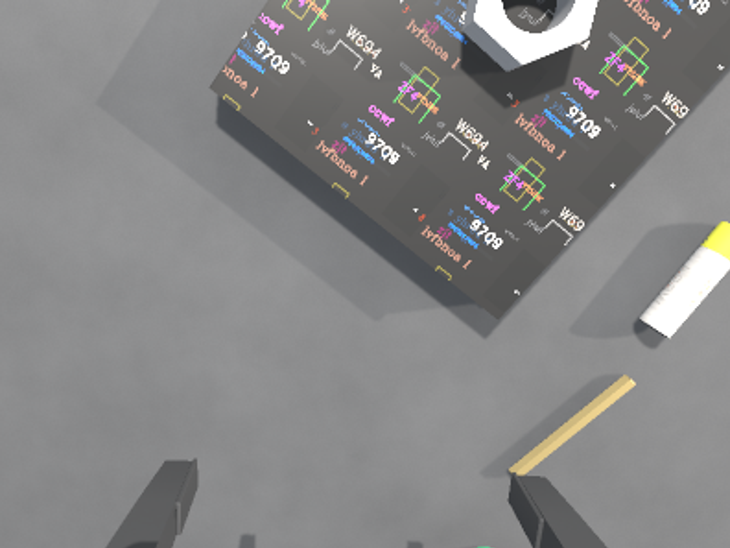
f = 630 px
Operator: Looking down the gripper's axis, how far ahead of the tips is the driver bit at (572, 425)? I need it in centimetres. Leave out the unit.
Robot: 14.6
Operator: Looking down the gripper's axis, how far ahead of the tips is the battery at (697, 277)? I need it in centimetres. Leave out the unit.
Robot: 13.8
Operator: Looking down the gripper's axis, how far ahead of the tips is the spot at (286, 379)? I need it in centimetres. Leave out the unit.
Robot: 15.5
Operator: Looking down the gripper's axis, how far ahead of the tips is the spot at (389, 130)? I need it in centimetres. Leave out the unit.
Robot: 13.4
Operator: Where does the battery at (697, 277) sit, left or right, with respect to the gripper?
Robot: right
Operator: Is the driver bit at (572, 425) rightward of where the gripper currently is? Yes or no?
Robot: Yes.
